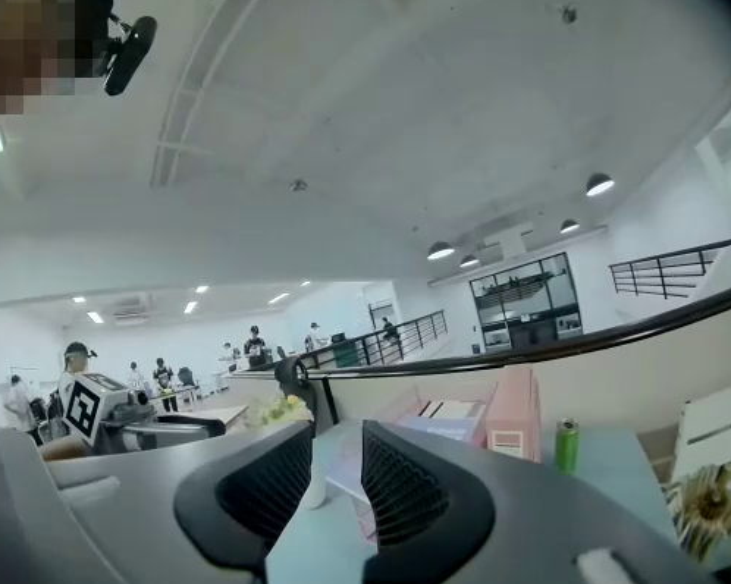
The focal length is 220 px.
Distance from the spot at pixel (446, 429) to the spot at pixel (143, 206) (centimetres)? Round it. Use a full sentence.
Between the spot at pixel (143, 206) and the spot at pixel (446, 429), the distance is 327 cm.
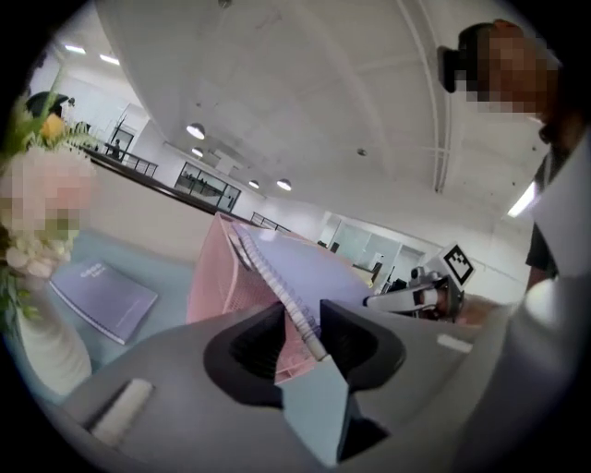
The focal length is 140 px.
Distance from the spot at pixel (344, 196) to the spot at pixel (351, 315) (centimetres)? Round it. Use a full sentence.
Between the spot at pixel (351, 315) and the spot at pixel (344, 196), the distance is 431 cm.
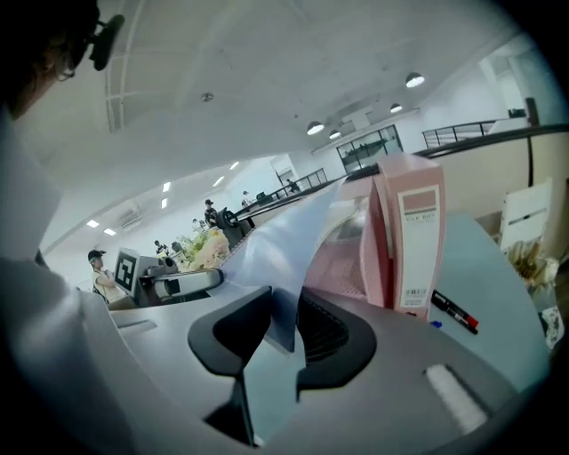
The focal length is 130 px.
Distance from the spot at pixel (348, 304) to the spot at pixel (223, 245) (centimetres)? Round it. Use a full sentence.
Between the spot at pixel (223, 245) and the spot at pixel (348, 304), the distance is 39 cm.
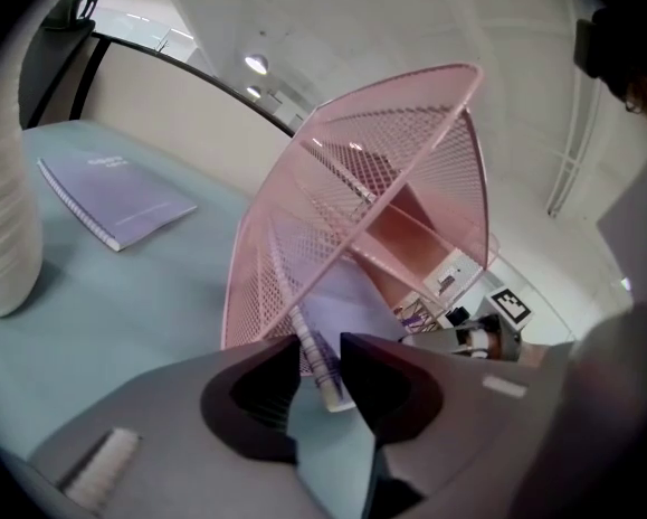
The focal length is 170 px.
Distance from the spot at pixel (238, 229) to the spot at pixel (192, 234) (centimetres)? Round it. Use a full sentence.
Between the spot at pixel (192, 234) and the spot at pixel (238, 229), the distance is 9 cm.
